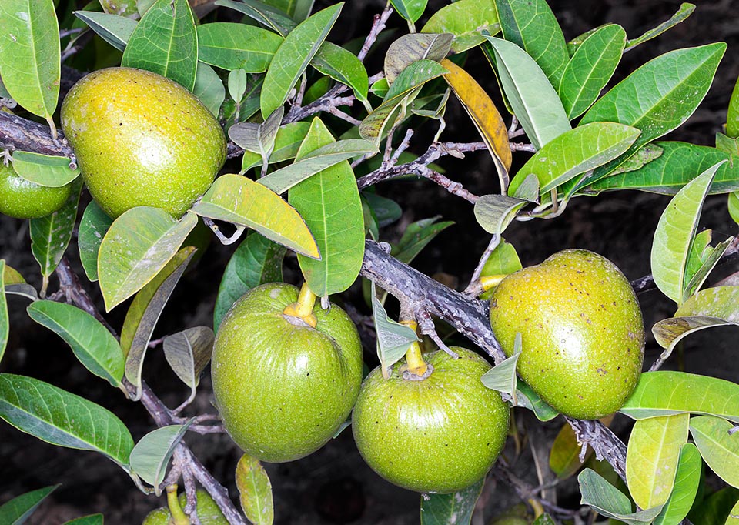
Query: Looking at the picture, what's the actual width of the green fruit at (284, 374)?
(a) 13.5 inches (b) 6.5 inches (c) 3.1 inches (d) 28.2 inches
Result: c
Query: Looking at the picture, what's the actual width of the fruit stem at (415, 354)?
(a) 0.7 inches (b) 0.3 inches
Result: b
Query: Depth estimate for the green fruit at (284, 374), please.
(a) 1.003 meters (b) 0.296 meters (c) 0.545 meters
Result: c
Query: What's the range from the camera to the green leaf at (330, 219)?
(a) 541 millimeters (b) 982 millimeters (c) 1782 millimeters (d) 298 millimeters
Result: a
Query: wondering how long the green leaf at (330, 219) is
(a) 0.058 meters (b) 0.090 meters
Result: b
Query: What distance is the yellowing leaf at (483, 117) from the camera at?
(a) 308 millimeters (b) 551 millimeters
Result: b
